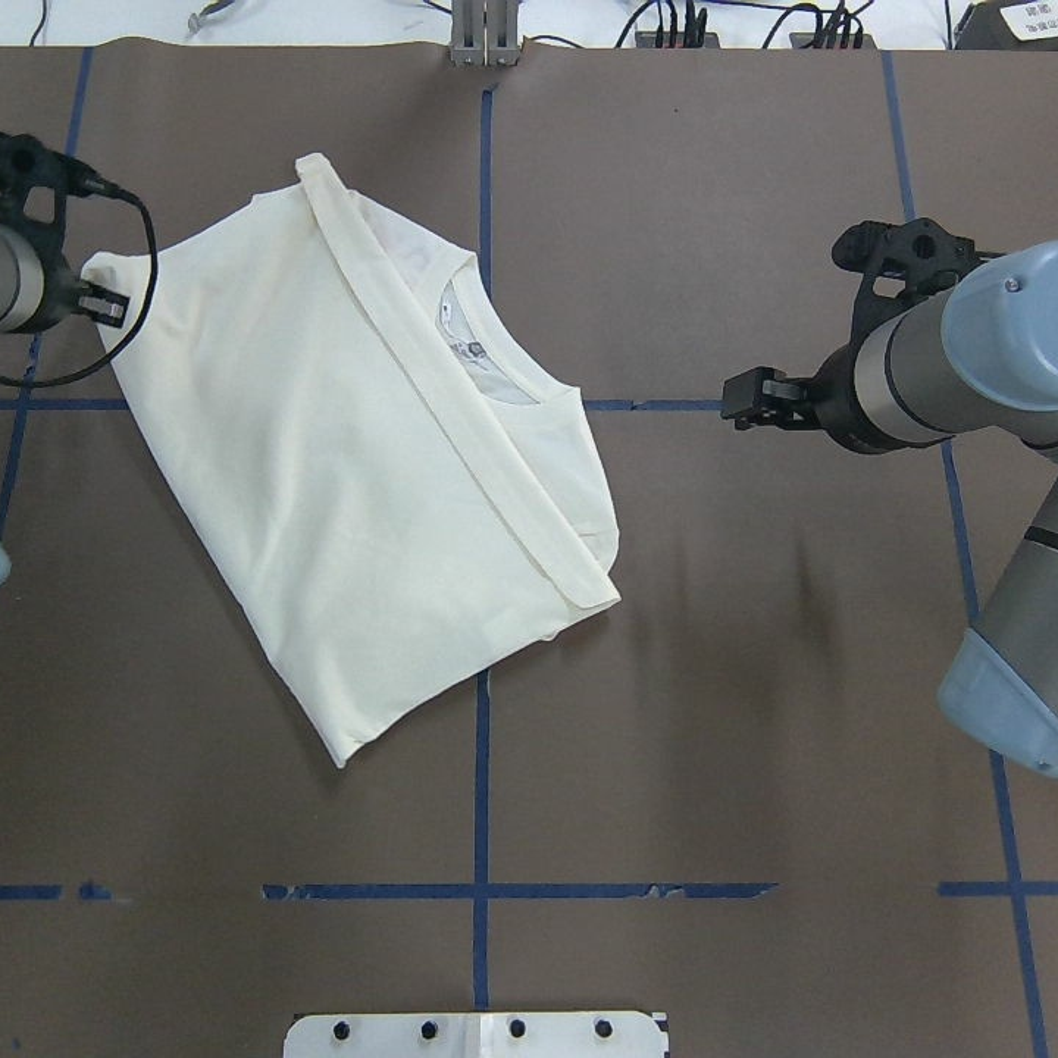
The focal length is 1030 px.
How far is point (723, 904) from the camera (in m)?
0.758
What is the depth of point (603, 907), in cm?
75.6
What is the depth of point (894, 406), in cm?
56.8
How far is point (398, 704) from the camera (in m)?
0.788
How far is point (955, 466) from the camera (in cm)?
88.6
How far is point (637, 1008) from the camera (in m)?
0.718
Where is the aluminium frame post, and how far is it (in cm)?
(484, 33), 99.0 cm
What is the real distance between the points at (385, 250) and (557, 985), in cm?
63.3
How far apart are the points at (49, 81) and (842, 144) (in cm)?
78.7
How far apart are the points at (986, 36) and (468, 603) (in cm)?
85.7
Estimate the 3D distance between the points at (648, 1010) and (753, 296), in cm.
60.5
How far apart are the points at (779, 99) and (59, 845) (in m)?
0.934
